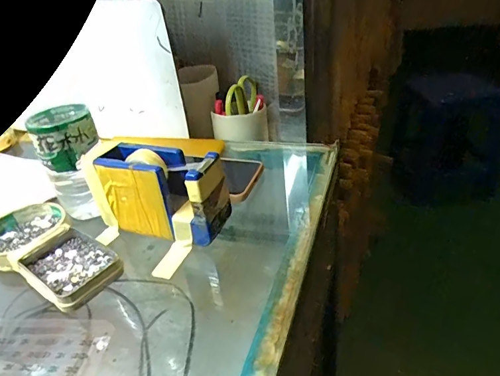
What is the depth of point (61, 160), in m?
0.380
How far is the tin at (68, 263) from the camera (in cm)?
34.0
